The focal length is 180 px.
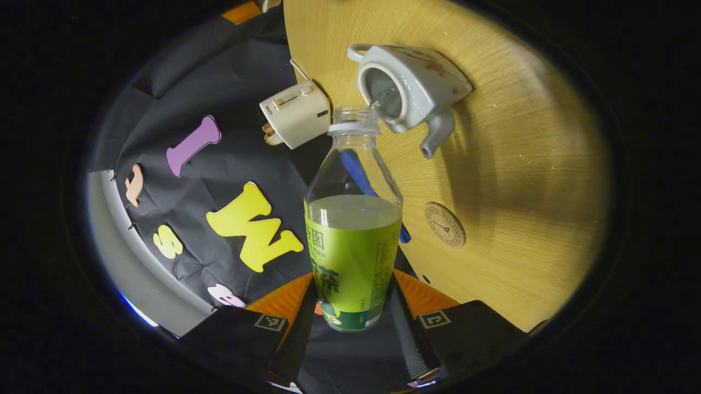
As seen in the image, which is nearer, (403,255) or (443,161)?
(443,161)

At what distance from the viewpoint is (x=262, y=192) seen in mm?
510

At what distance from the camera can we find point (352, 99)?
0.316 m

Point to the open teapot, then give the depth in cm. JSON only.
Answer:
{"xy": [408, 90], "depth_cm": 8.4}

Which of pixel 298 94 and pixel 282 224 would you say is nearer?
pixel 298 94

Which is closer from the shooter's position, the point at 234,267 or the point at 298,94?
the point at 298,94

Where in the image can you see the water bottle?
(353, 241)

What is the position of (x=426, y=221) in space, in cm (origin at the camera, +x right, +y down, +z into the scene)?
(19.1, 6.5, 40.0)

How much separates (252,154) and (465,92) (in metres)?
0.571

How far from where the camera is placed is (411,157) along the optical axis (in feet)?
0.971

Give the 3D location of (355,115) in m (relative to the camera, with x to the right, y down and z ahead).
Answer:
(0.003, -0.054, 0.088)

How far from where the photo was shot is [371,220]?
0.083 meters

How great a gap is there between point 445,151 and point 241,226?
0.625 meters

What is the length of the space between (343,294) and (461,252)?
13.64 inches

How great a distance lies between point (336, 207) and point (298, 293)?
0.074 metres

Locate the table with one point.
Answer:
(520, 164)

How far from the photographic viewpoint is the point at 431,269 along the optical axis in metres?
0.563

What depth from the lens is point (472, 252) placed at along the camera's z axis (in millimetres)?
271

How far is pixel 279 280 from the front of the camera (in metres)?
0.582

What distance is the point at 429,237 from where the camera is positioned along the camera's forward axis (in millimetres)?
439
